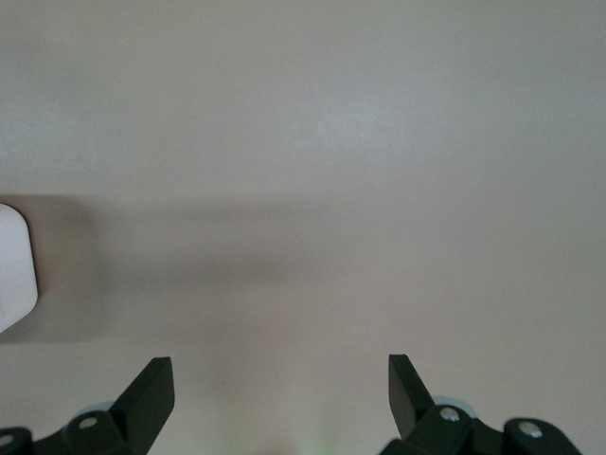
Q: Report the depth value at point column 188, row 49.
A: Approximately 0.548 metres.
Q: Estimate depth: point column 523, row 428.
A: Approximately 0.095 metres.
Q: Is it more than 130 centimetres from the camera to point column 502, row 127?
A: Nope.
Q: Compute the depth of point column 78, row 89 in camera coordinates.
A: Approximately 0.559 metres.
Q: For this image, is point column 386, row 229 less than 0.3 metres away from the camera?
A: Nope.
